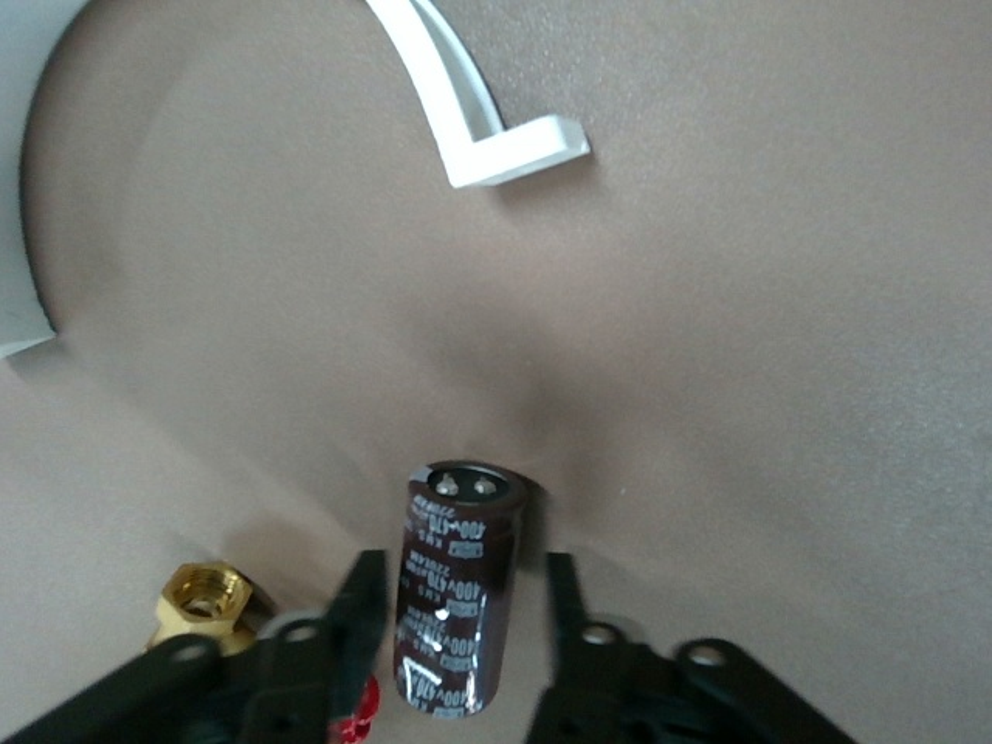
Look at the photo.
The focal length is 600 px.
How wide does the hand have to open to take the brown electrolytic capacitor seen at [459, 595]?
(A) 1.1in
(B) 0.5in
A
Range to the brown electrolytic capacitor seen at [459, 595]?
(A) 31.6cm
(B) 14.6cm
B
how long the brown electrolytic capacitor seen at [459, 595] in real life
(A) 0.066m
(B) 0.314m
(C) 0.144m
A
